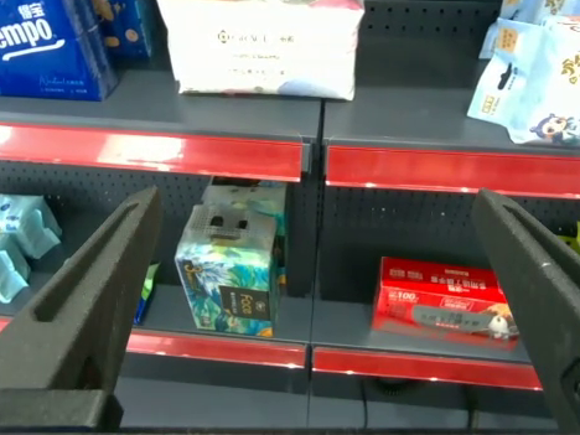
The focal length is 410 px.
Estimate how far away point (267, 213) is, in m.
0.622
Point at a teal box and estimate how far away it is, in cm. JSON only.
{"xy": [224, 262], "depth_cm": 55.7}
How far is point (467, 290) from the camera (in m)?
0.623
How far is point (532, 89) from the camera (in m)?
0.381
